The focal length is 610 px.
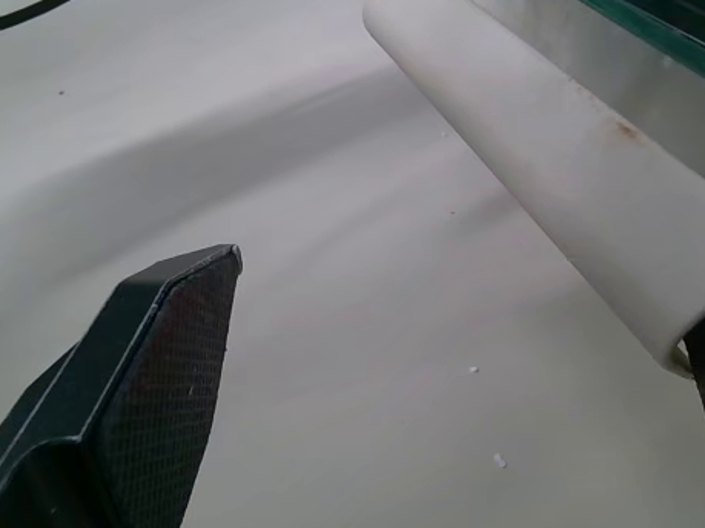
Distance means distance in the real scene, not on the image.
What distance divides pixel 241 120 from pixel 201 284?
28.5 cm

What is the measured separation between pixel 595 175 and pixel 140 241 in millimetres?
240

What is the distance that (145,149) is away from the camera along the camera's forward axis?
1.133 feet

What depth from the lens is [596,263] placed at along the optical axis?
0.328 ft

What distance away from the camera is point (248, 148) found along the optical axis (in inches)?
13.11

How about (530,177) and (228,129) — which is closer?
(530,177)

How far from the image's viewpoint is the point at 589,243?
10.1 cm

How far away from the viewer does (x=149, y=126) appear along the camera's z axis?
0.362 m

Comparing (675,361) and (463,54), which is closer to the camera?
(675,361)

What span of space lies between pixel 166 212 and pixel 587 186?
24.5cm

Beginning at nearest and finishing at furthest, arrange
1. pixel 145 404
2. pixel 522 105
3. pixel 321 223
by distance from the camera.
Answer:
1. pixel 145 404
2. pixel 522 105
3. pixel 321 223

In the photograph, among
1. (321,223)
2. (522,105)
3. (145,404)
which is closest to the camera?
(145,404)

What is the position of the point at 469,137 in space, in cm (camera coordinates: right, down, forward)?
(2.6, -2.8, 13.1)

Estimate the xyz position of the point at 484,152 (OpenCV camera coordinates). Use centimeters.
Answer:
(2.8, -2.4, 12.7)

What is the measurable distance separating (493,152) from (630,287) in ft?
0.146

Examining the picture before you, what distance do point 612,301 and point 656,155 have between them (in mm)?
24

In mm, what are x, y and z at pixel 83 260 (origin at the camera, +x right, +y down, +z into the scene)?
(-127, -2, 288)

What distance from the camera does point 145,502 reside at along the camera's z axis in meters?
0.068

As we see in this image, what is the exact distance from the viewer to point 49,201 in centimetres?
32.4

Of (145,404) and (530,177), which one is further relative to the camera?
(530,177)

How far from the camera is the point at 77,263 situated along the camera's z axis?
0.940 ft

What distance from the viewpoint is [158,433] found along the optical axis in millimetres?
71

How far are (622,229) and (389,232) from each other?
0.184 meters
